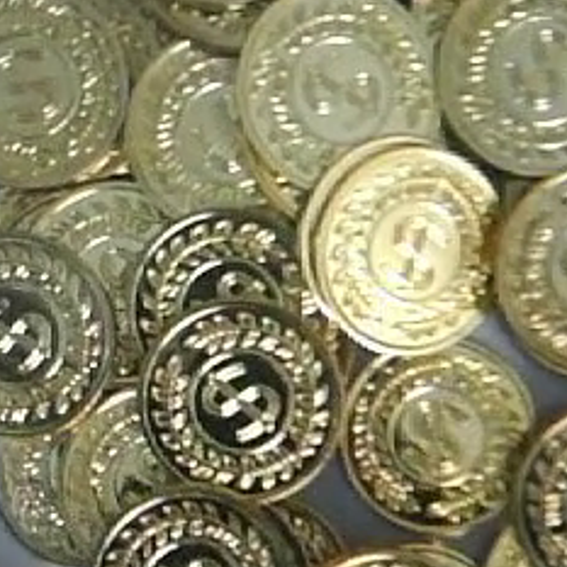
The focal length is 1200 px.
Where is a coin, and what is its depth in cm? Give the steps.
Pixel: (13, 322)
Edge pixels: (15, 237), (15, 434)
Size in pixels = 434 - 237 = 197 px
Real size ≈ 3.3 cm
Depth = focal length * real size / size in pixels = 1200 * 3.3 / 197 = 20.1 cm
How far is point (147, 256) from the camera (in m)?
0.197
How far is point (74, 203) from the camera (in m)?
0.201
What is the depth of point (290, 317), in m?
0.197
